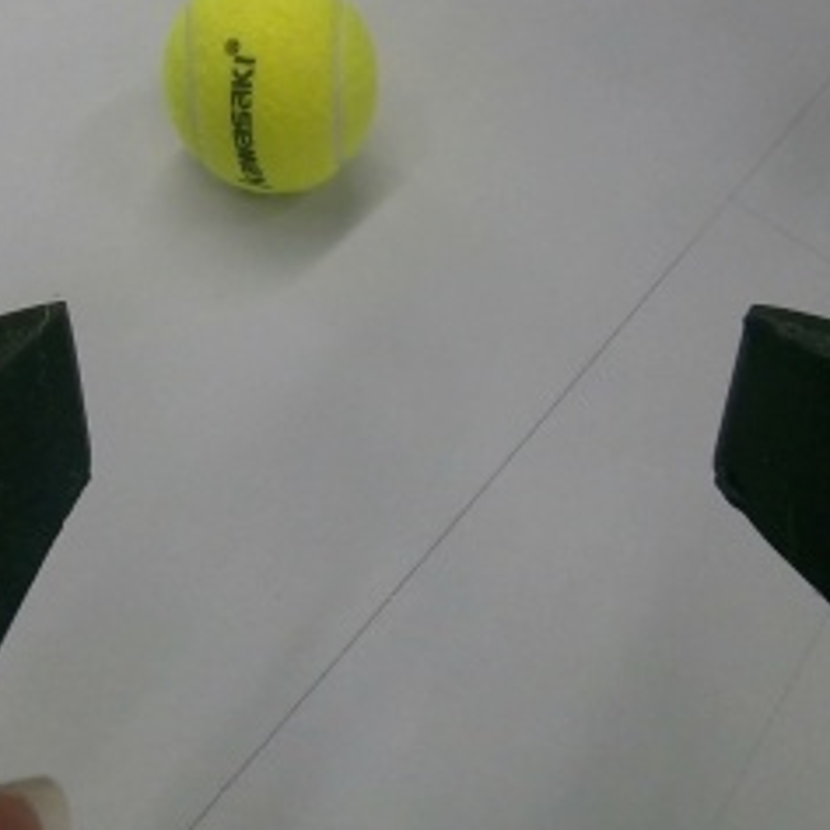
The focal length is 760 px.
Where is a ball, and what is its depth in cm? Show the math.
Position in the image: (267, 85)
Opposite edges: (166, 92), (376, 92)
Size in pixels = 376 - 166 = 210 px
Real size ≈ 6.2 cm
Depth = focal length × real size / size in pixels = 760 × 6.2 / 210 = 22.4 cm
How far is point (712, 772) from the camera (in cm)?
18.2
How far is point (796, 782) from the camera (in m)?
0.182
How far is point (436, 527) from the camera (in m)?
0.205
